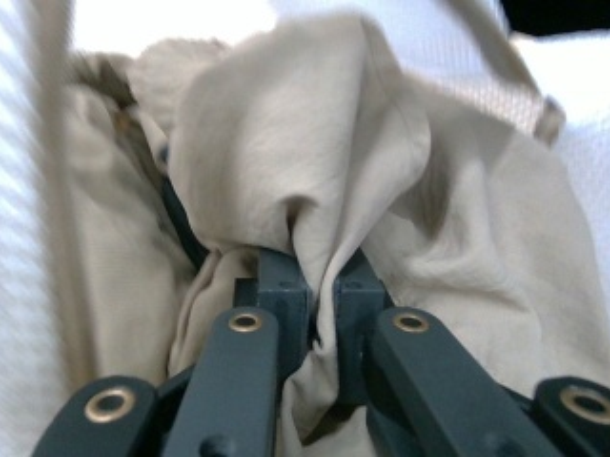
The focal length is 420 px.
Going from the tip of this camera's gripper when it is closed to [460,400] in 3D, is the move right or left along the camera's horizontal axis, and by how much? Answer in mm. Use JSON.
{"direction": "right", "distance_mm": 21}

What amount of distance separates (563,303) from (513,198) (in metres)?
0.030

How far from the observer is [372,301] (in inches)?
3.03

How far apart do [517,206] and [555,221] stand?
0.39 inches

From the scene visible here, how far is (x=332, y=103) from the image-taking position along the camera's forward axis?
0.078m

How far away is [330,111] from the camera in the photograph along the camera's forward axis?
0.078 m

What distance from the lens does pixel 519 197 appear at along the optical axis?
0.391 feet

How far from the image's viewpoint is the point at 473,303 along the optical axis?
0.347 ft

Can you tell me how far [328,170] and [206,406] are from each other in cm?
4.4

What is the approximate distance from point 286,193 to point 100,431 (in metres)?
0.047

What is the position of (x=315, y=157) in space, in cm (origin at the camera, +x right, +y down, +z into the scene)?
(0.2, -1.3, 7.6)

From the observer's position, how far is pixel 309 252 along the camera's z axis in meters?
0.079

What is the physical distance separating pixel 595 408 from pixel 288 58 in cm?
7.3

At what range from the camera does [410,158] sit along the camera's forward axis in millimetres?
87

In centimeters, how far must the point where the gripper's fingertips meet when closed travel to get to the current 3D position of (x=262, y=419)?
6.5

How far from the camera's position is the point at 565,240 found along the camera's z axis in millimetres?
114

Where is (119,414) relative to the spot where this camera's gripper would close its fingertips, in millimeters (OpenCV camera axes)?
(-24, 22, -60)

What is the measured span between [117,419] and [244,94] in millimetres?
59

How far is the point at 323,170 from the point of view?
2.99 inches

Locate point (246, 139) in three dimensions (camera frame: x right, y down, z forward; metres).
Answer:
(-0.011, -0.017, 0.079)

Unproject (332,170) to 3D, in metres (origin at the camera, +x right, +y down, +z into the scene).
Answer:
(0.005, -0.011, 0.076)
